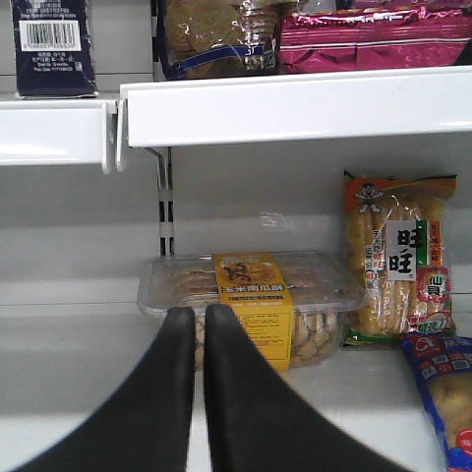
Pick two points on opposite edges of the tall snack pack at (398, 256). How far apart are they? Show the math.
Physical span ≈ 18.0 cm
Edges: (398, 337), (399, 179)
Apparent span = √((399 − 398)² + (337 − 179)²) = 158 px
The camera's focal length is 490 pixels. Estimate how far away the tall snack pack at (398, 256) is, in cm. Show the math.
Depth = focal length × physical span ÷ apparent span = 490 × 18.0 ÷ 158 = 55.8 cm
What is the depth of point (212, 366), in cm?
9.4
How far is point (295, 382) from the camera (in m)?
0.502
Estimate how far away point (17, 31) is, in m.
0.266
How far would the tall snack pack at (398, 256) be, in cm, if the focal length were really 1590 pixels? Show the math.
Depth = focal length × physical span ÷ apparent span = 1590 × 18.0 ÷ 158 = 181.1 cm
